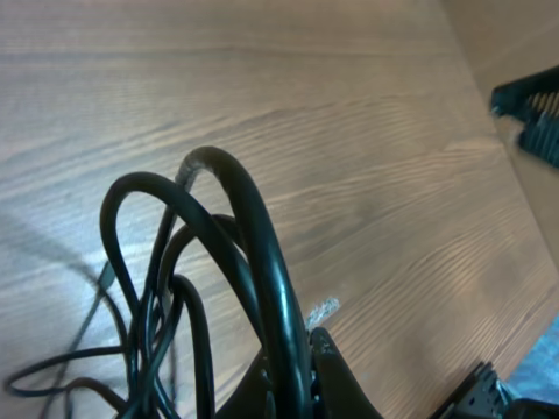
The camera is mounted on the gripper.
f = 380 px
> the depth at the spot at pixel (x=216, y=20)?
522mm
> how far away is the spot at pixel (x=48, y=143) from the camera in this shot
378mm
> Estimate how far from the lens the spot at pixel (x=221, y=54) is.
512mm
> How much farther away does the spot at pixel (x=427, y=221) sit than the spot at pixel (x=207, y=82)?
151mm
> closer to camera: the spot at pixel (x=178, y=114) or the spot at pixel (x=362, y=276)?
the spot at pixel (x=178, y=114)
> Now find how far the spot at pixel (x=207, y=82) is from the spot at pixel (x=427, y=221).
421mm
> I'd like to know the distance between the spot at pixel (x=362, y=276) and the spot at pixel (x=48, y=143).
404mm
